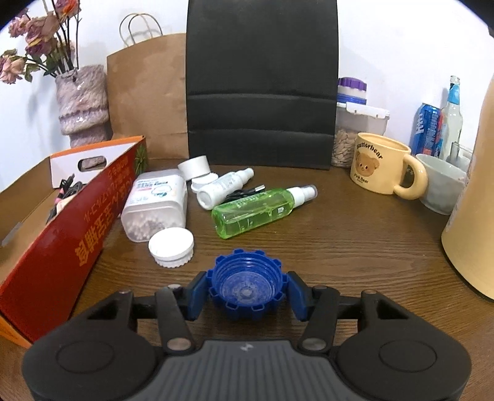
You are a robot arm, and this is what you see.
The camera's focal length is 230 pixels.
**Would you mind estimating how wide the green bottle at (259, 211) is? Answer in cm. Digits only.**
3.3

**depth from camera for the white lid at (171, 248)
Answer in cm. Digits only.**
19.2

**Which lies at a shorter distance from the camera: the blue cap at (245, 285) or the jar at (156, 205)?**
blue cap

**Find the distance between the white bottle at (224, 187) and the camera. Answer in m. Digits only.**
0.276

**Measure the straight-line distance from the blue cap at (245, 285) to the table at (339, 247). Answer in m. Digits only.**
0.124

